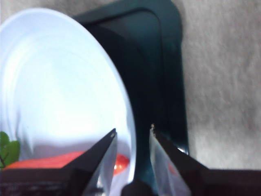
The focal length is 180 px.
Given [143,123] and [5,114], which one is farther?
[5,114]

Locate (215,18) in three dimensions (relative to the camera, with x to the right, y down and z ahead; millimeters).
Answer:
(52, -50, 118)

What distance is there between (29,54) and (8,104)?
0.236 ft

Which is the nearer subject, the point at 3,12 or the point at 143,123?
the point at 143,123

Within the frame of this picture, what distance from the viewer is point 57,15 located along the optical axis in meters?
0.130

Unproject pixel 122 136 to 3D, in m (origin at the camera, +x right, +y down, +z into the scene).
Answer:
(-0.009, 0.030, 0.141)

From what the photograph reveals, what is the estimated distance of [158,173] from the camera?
0.357 ft

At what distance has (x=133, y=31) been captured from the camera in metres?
0.139

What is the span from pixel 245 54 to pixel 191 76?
34mm

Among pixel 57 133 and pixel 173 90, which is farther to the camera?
pixel 57 133

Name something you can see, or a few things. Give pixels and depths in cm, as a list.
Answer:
- dark tray (159, 61): 13.3 cm
- red-orange carrot (61, 161): 15.5 cm
- blue plate (61, 82): 17.5 cm

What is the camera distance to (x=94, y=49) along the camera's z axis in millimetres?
135

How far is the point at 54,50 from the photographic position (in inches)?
6.58

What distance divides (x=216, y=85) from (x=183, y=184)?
0.075m

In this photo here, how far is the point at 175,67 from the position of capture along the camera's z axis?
0.128 meters

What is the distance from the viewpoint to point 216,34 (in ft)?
0.391

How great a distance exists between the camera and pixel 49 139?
0.198 meters

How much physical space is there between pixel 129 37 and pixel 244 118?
0.320 feet
